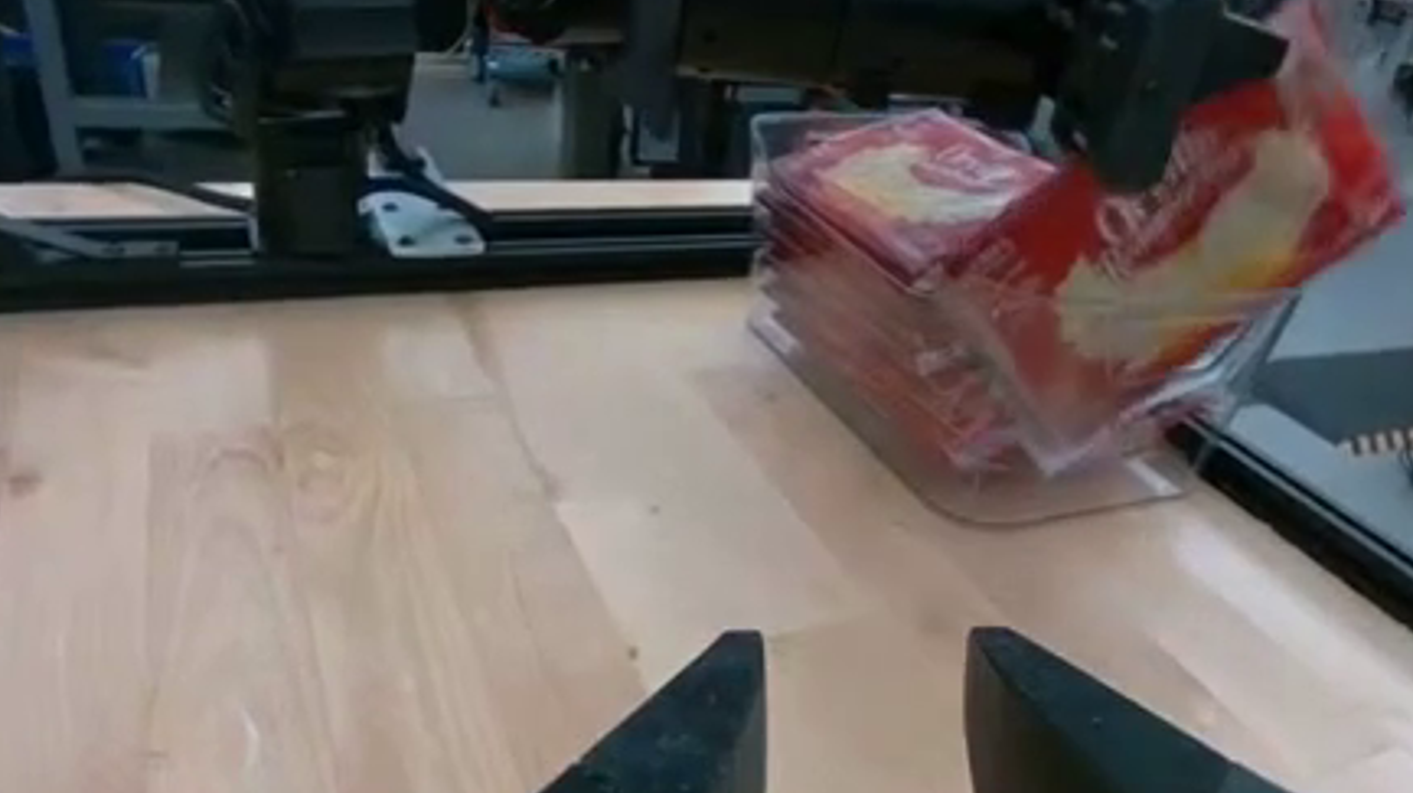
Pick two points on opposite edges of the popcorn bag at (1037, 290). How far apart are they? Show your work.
Physical span: about 27.7 cm
Edges: (776, 347), (1398, 213)
Span in the image = sqrt((1398 - 776)^2 + (347 - 213)^2) = 636 px
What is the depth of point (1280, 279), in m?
0.38
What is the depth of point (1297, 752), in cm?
34.8
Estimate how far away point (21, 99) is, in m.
2.31
